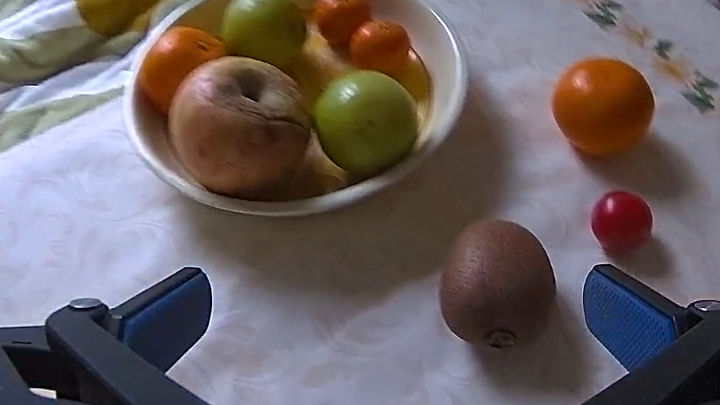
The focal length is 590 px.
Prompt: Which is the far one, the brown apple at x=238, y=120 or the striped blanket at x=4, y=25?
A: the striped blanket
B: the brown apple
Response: A

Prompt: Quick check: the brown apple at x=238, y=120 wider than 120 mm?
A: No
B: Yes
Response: A

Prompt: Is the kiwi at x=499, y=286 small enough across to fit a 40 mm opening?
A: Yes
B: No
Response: B

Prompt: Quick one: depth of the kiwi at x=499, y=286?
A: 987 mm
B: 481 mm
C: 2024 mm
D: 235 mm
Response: D

